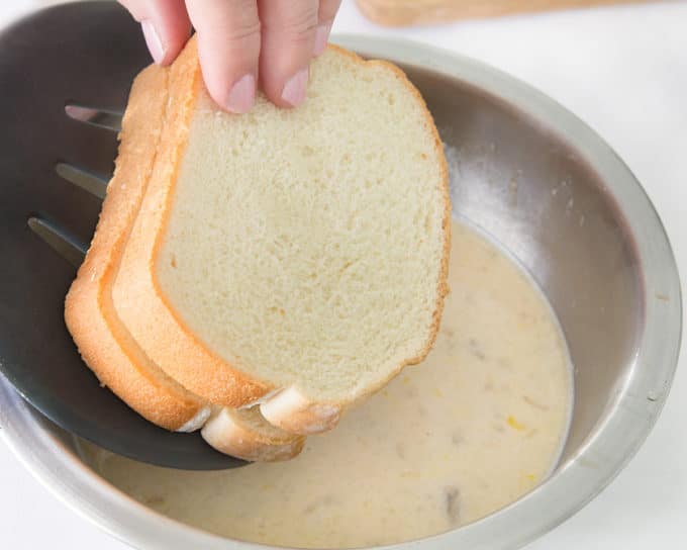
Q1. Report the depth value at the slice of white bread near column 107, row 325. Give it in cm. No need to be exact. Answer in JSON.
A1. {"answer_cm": 42}

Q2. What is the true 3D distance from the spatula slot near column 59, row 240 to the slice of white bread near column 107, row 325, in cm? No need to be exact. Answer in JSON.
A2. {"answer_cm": 5}

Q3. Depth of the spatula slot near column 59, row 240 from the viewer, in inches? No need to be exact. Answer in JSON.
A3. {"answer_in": 18}

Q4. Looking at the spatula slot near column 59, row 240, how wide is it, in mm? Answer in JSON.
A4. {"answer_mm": 8}

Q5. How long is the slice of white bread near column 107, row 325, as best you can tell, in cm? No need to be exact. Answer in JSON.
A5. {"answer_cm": 12}

